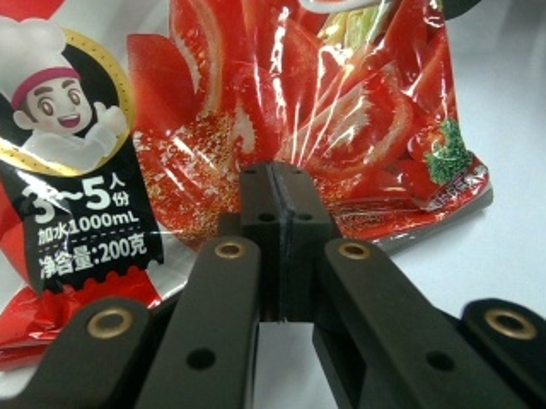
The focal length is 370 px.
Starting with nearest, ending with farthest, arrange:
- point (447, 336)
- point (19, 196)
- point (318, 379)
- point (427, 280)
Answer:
point (447, 336)
point (19, 196)
point (318, 379)
point (427, 280)

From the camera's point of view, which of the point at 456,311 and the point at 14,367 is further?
the point at 456,311

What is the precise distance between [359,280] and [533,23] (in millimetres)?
222

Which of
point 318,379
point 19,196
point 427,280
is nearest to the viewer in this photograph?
point 19,196

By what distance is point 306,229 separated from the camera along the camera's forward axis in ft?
0.25

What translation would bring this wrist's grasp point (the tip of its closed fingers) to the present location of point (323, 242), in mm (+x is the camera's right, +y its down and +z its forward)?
(9, 6, -35)

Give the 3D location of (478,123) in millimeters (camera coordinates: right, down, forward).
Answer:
(87, -35, 164)

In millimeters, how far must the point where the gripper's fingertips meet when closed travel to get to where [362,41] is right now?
59

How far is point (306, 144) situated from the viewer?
106 millimetres

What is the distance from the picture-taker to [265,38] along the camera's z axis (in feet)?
0.37

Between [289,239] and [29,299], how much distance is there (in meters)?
0.07

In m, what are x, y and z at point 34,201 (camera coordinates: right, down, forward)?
(-0.055, -0.001, 0.081)

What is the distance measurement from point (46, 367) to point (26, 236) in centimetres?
4.9

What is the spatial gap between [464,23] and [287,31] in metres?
0.14

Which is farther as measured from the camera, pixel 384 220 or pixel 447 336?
pixel 384 220

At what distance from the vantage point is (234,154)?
0.10m

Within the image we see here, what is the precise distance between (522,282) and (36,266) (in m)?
0.14

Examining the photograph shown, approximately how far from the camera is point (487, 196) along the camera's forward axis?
14.3 cm

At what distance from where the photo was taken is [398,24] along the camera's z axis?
0.386 feet

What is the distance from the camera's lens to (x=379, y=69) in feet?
0.39

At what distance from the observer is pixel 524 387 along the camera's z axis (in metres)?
0.05

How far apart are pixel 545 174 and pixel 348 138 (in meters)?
0.10

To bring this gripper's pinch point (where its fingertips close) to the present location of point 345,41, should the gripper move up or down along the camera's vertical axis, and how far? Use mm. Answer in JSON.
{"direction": "up", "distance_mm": 52}

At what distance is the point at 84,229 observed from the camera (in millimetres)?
88

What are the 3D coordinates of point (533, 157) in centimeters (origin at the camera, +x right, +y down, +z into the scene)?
(10.5, -1.9, 15.7)

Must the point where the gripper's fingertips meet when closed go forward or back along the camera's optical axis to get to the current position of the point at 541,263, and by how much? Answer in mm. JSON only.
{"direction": "forward", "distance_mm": 19}

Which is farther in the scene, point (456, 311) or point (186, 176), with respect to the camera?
point (456, 311)
